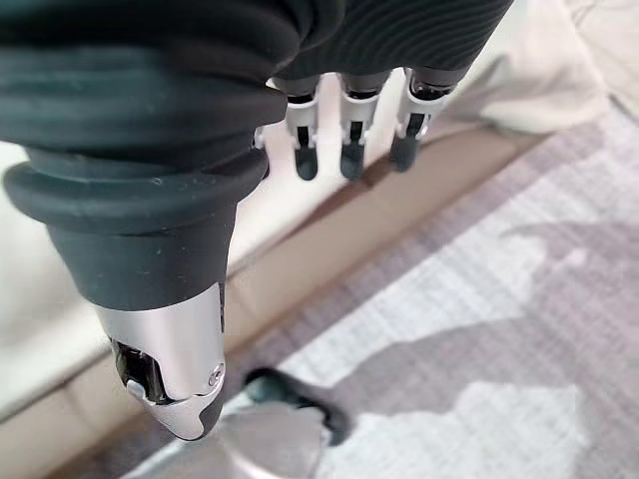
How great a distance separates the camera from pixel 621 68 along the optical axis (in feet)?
2.367

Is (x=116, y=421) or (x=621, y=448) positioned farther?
(x=621, y=448)

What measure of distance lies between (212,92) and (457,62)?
0.324 ft

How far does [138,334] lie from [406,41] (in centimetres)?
10.7

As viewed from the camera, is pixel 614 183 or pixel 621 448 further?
pixel 614 183

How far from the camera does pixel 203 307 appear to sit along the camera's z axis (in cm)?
7.3

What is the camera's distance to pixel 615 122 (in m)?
0.674

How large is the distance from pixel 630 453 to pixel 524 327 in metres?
0.239

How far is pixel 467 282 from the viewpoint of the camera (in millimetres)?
588

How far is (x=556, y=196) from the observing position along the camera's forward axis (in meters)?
0.630

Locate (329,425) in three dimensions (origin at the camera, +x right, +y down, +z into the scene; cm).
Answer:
(4.3, 28.7, 53.0)

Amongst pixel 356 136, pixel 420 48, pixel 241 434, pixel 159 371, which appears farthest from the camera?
pixel 241 434

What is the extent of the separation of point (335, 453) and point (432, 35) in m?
0.578

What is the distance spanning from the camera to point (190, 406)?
8.2cm

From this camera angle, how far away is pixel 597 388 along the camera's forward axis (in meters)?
0.519

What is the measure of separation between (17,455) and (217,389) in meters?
0.453

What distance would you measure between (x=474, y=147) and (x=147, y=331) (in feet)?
1.656

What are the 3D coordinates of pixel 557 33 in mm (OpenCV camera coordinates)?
(308, -269, 378)

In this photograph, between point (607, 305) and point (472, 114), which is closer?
point (472, 114)

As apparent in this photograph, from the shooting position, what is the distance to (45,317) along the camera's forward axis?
0.310 m

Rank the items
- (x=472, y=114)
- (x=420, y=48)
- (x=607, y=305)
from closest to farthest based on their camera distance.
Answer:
(x=420, y=48)
(x=472, y=114)
(x=607, y=305)

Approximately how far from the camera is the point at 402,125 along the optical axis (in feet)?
0.510

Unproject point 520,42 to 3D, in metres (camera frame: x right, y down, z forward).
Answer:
(0.247, -0.243, 0.359)
